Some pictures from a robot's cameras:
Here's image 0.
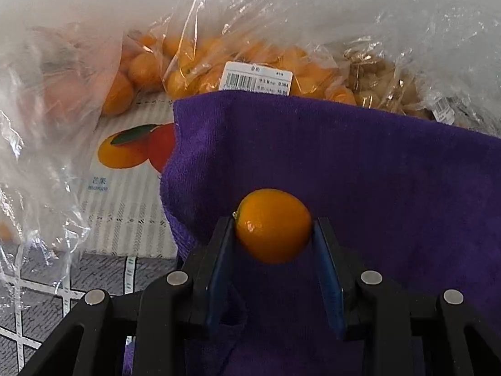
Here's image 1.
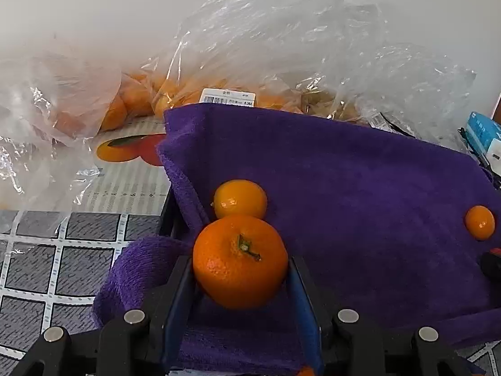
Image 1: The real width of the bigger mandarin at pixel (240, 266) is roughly 0.04 m.
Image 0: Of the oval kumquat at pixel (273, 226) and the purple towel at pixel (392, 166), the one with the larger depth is the purple towel.
